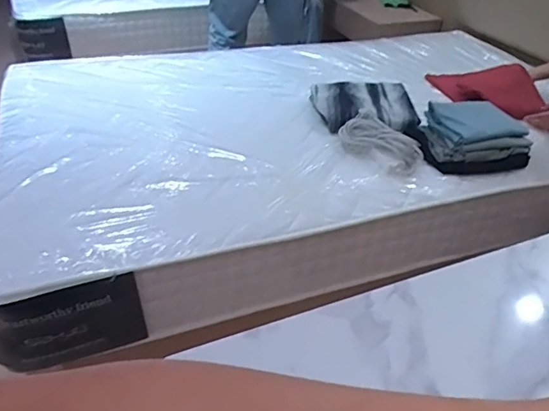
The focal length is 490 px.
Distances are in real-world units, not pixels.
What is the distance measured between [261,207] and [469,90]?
95.9cm

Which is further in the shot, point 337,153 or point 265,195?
point 337,153

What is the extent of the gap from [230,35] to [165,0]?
51.7 centimetres

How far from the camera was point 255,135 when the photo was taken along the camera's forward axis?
5.259 ft

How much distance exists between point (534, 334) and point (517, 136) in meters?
1.157

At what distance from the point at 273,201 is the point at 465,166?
0.552 metres

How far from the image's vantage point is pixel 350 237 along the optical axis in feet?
3.978

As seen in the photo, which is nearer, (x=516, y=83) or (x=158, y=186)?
(x=158, y=186)

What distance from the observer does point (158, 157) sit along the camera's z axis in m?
1.344

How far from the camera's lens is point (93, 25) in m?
2.346

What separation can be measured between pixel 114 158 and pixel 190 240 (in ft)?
1.252

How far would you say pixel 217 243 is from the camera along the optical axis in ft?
3.552

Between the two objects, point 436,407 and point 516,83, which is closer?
point 436,407

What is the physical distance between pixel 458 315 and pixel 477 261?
66 millimetres

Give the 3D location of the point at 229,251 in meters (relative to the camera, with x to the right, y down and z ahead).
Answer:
(-0.098, 0.102, 1.090)

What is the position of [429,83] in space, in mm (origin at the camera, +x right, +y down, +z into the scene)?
(576, -454, 1799)

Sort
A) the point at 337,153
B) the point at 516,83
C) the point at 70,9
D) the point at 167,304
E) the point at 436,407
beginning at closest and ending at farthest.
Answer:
the point at 436,407 < the point at 167,304 < the point at 337,153 < the point at 516,83 < the point at 70,9

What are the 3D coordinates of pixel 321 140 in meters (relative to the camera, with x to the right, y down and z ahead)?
(0.137, -0.188, 1.416)

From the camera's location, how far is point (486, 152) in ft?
4.363

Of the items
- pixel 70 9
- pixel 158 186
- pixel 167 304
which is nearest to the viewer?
pixel 167 304

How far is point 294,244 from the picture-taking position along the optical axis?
1.161m

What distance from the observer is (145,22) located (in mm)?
2406

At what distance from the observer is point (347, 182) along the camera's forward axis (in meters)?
1.287
